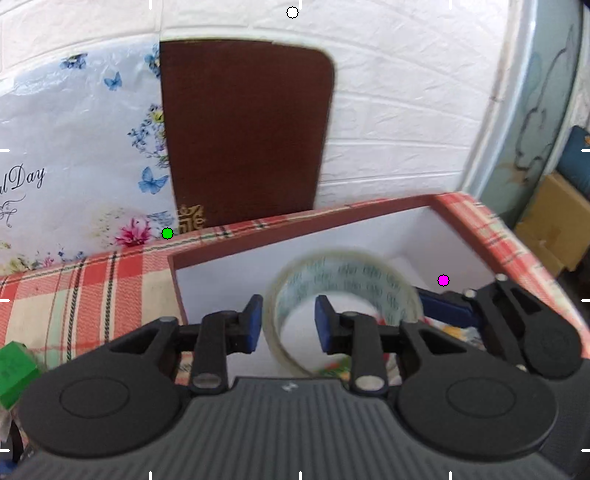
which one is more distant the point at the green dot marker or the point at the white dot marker That would be the point at the green dot marker.
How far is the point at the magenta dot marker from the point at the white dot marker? Around 37cm.
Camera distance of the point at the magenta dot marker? Approximately 29cm.
